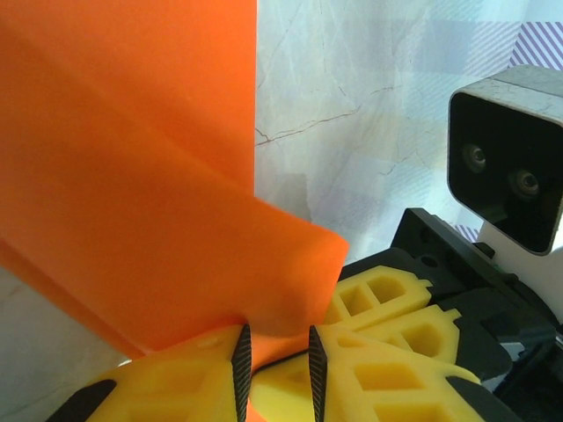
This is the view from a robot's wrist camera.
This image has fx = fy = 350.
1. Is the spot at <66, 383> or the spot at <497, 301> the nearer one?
the spot at <66, 383>
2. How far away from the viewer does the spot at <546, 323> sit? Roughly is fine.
10 cm
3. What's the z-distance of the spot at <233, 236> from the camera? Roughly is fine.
8 cm
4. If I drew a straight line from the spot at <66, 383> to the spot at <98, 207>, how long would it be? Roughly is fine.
4 cm
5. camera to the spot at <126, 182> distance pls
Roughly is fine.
6 cm
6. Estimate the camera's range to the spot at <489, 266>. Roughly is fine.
12 cm
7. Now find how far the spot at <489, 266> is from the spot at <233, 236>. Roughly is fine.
10 cm
